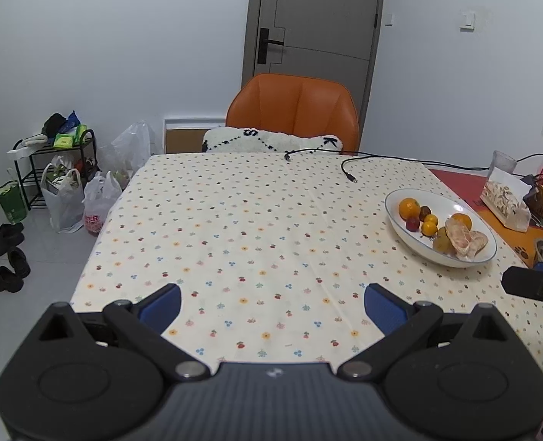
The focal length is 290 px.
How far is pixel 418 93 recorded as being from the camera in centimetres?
129.5

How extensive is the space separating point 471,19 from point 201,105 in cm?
162.1

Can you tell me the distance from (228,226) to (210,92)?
152.6 cm

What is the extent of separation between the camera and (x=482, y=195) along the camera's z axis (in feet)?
1.926

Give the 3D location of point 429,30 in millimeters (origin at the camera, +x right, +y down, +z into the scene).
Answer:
(839, -1013, 1089)

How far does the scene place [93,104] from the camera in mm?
1500

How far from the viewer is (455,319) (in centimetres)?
8.0

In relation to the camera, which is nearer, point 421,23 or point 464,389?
point 464,389

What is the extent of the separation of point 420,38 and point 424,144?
0.622 m

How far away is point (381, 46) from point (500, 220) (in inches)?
63.05

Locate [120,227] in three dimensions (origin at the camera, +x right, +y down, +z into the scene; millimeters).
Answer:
(-218, 11, 369)

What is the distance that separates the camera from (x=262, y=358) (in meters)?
0.234

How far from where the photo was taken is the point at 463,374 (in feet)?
0.158

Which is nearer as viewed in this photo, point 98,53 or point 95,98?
point 98,53

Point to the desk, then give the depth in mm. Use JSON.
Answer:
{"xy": [247, 231], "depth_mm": 394}

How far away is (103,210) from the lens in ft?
4.445

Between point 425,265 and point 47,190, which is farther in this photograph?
point 47,190

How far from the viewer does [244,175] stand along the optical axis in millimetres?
547
